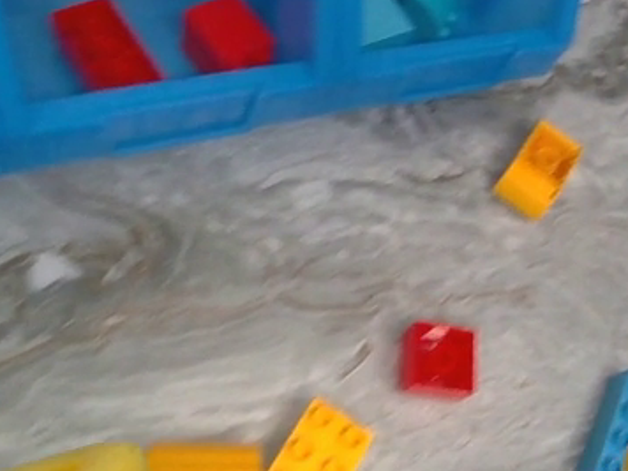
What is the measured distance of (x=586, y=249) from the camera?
0.398 metres

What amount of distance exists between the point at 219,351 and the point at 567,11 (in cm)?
26.3

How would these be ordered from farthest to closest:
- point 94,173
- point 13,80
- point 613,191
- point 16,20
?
point 613,191, point 16,20, point 94,173, point 13,80

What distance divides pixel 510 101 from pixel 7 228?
29.8 cm

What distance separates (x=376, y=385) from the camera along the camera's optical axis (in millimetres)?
336

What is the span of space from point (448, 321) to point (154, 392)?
0.491 feet

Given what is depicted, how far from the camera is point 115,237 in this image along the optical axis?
13.37 inches

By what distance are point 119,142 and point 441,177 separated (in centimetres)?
17.8

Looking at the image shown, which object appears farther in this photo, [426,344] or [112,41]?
[112,41]

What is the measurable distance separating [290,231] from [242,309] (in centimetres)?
4.9

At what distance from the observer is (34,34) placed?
37.3 centimetres

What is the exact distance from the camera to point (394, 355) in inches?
13.57

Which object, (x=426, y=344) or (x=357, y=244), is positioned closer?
(x=426, y=344)

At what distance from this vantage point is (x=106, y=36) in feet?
1.164

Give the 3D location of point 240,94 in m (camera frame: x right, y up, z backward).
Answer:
(-0.034, 0.066, -0.325)

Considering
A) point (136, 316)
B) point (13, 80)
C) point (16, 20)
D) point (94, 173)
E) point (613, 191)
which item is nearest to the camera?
point (13, 80)

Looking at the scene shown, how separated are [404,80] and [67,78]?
0.573 ft

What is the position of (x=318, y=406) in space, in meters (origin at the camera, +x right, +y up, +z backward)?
(0.002, -0.075, -0.306)

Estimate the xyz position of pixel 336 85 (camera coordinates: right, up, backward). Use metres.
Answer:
(0.011, 0.074, -0.342)

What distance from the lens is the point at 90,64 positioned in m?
0.346

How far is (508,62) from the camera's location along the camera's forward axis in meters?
0.385

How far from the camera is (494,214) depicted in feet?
1.292

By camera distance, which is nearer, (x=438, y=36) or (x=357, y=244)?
(x=357, y=244)
